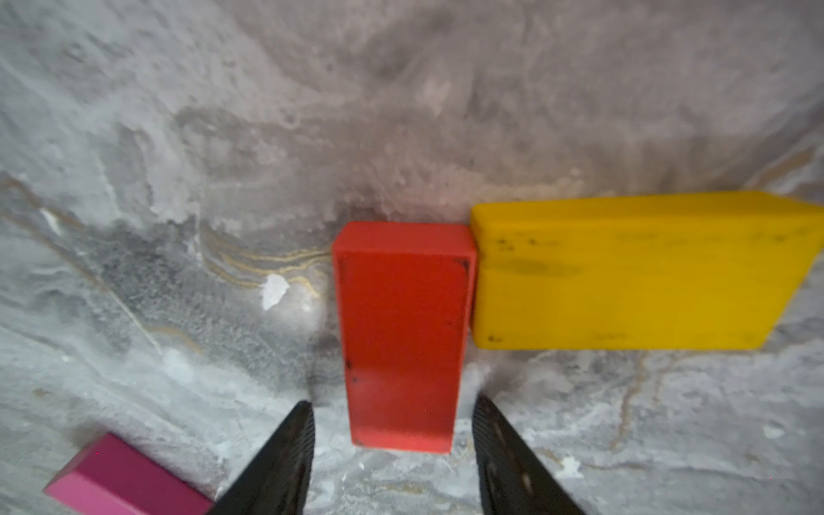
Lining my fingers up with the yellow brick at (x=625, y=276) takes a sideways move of 4cm to the right.
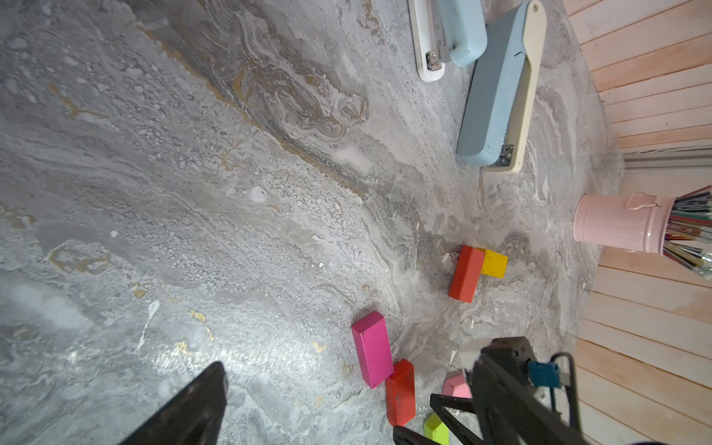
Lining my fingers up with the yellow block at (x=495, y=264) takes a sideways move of 18cm to the right.
